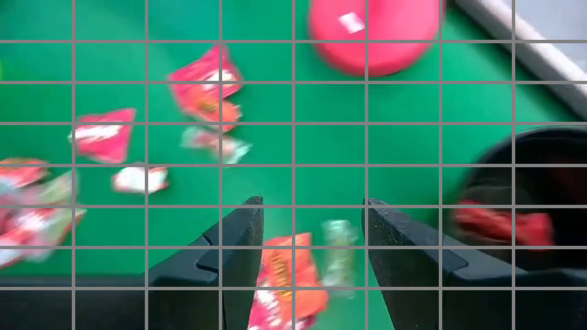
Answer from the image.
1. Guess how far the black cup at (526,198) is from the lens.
279 mm
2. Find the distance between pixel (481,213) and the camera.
279 mm
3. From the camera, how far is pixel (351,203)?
318 mm
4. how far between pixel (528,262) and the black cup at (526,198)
59 mm
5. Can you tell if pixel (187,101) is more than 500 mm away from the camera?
No
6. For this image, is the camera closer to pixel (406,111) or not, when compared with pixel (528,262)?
No
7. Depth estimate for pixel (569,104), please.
302 mm
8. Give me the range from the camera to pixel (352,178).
324 mm
